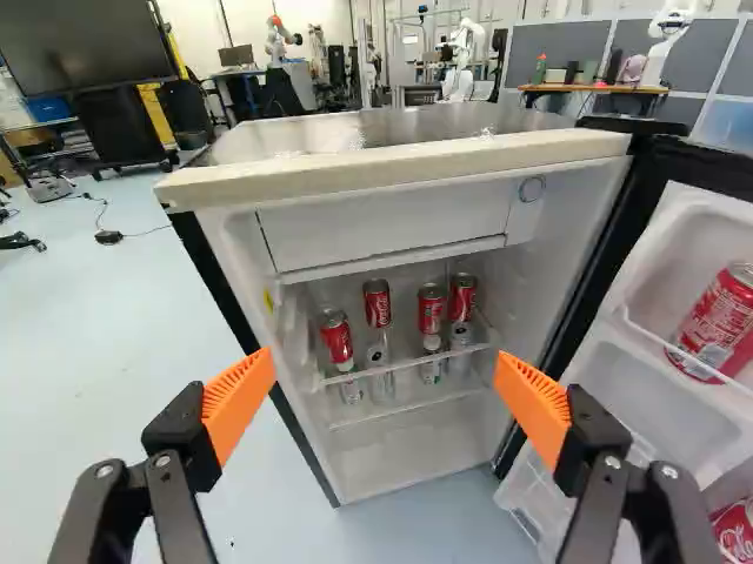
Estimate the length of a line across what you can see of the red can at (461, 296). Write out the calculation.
True span ≈ 10.7 cm
Endpoints: (460, 320), (464, 272)
Span in the image = √((464 − 460)² + (320 − 272)²) = 48 px
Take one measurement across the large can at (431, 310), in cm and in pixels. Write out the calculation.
True span ≈ 11.0 cm
Endpoints: (431, 283), (431, 334)
Span in the image = 334 − 283 = 51 px
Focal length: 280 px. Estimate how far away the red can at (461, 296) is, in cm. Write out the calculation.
Distance from the camera = focal length × true span / span in the image = 280 × 10.7 / 48 = 62.4 cm
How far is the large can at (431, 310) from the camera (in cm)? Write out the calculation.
Distance from the camera = focal length × true span / span in the image = 280 × 11.0 / 51 = 60.4 cm
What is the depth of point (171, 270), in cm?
162.7
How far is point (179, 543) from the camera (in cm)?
7.8
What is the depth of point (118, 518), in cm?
9.7
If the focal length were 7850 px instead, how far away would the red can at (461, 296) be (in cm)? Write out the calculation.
Distance from the camera = focal length × true span / span in the image = 7850 × 10.7 / 48 = 1749.9 cm
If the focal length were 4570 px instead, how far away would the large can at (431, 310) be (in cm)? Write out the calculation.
Distance from the camera = focal length × true span / span in the image = 4570 × 11.0 / 51 = 985.7 cm
